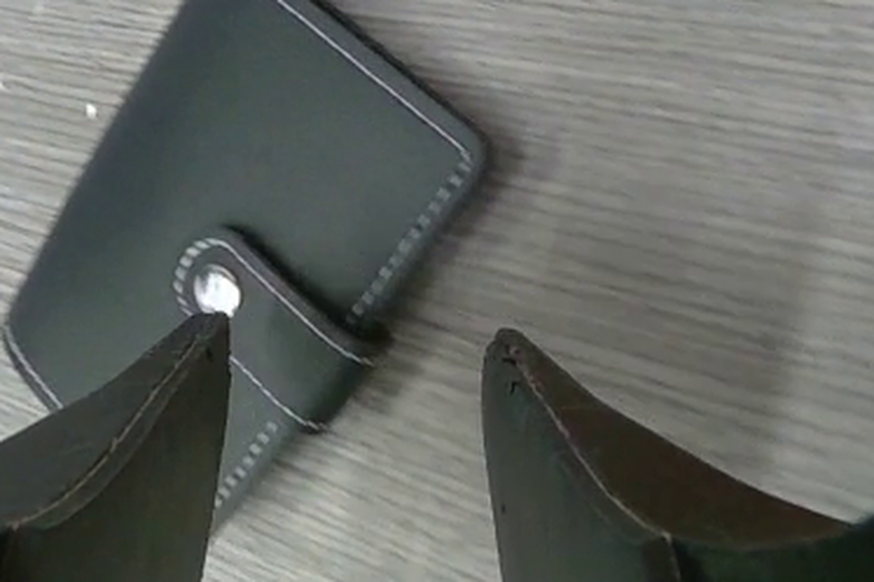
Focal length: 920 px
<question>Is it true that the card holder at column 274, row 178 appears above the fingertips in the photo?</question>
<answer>Yes.</answer>
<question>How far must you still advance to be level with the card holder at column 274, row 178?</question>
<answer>Approx. 3.9 cm.</answer>
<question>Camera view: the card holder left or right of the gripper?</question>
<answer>For the card holder, it's left.</answer>
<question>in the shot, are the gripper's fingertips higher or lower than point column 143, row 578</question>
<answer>In the shot, the gripper's fingertips appear higher than point column 143, row 578.</answer>
